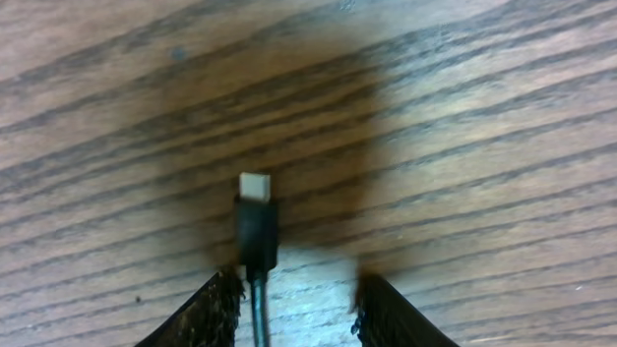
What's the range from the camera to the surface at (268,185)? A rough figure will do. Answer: approximately 0.09 meters
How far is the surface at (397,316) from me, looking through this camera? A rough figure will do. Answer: approximately 0.07 meters
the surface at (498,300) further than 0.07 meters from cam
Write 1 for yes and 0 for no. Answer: 1
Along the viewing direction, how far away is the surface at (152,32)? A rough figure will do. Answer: approximately 0.08 meters
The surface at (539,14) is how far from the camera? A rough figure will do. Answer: approximately 0.08 meters
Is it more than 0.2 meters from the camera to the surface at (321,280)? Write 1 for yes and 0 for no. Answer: 0
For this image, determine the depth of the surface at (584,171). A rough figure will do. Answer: approximately 0.09 meters
